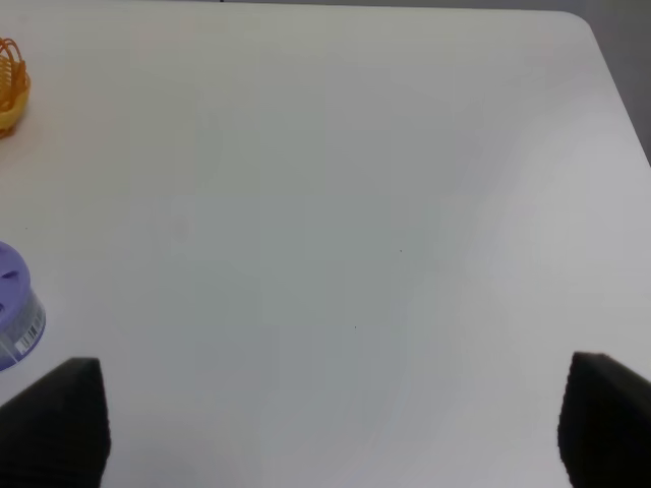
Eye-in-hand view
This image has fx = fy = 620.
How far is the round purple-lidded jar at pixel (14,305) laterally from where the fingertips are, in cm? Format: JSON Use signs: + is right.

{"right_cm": -17.3}

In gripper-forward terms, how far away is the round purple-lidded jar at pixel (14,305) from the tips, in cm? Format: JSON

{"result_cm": 22.0}

